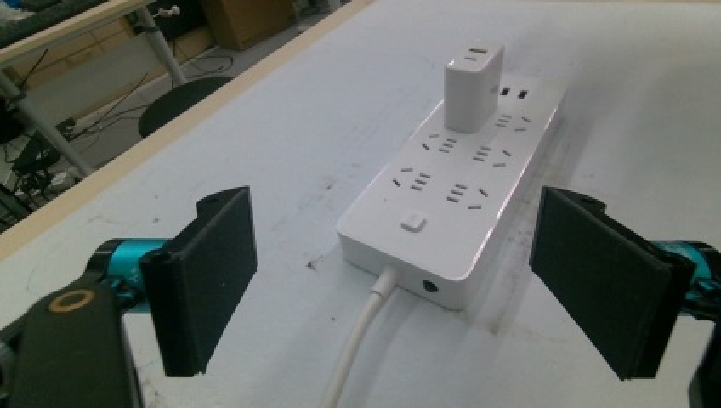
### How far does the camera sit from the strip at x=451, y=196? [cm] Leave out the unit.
23.2

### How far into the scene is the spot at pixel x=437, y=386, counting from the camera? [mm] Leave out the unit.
181

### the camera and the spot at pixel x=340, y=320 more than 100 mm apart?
yes

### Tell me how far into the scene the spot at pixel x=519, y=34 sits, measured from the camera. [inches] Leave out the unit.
17.6

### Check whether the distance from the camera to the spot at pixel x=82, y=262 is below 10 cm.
no

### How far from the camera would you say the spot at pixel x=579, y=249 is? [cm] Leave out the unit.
8.6

